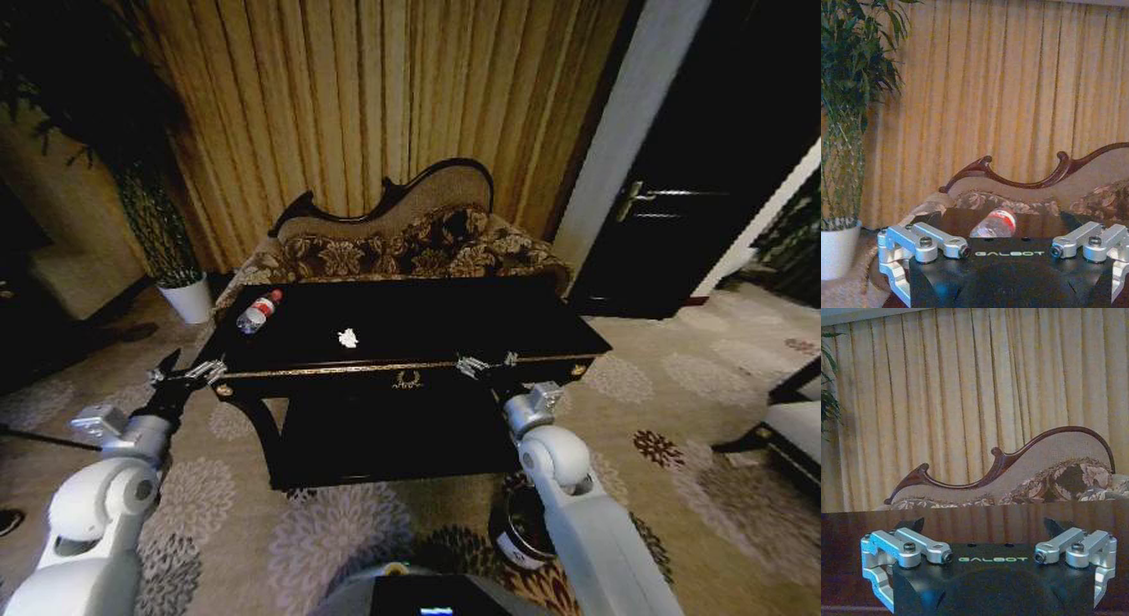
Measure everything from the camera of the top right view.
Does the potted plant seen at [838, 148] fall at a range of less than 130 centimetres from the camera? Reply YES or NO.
NO
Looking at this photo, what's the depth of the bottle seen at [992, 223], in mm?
443
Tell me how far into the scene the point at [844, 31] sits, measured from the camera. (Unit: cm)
161.9
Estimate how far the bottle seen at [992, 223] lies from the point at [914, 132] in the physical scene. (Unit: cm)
211.6
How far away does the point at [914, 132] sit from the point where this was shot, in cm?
244.6
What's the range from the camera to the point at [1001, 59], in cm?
235.1
